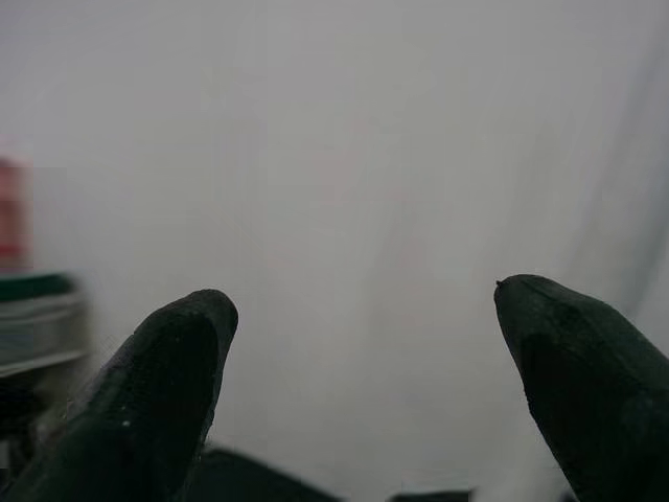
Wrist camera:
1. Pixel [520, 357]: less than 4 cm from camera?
No
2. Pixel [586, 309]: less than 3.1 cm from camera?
No
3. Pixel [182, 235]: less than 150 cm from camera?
Yes
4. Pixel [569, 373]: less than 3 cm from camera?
No
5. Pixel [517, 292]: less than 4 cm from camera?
No
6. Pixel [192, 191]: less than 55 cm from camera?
No
